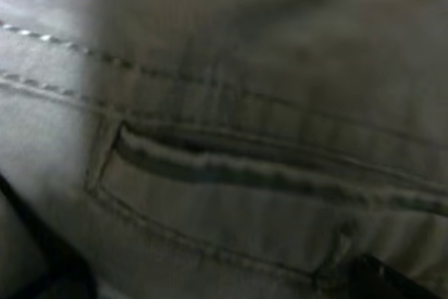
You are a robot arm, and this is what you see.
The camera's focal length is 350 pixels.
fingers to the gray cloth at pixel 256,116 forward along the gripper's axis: 2.0 cm
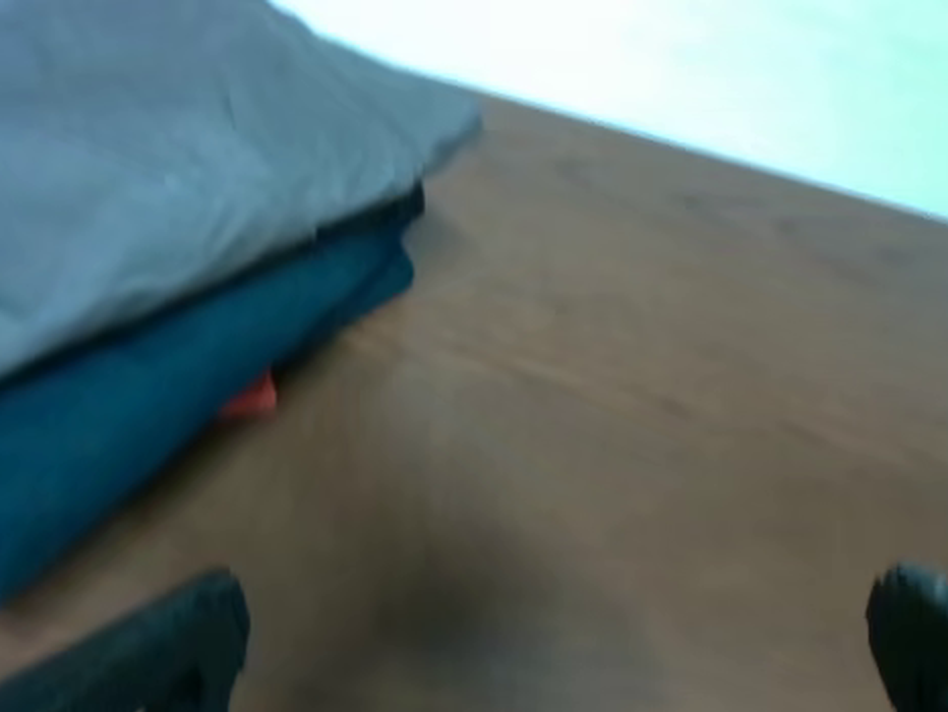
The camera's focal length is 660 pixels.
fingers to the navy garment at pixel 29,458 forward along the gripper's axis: 9.8 cm
